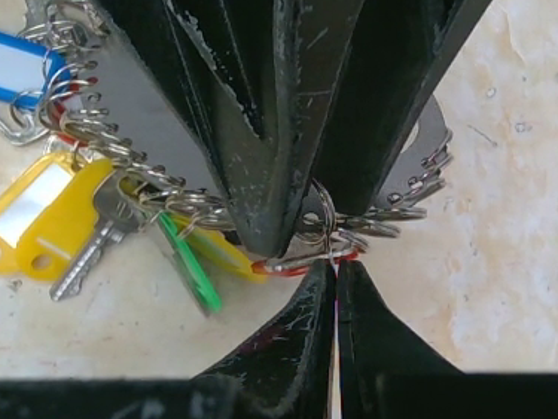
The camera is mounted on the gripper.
the point at [133, 54] depth from viewpoint: 124 mm
measured distance the point at [284, 103] to the point at [402, 361]: 44 mm
the point at [533, 217] to the point at [5, 274] dist: 230 mm
the point at [284, 103] depth value: 95 mm
Euclidean the point at [133, 54]–the point at [18, 346]: 131 mm
the point at [18, 346] camera depth: 211 mm
measured depth of the point at [5, 274]: 210 mm
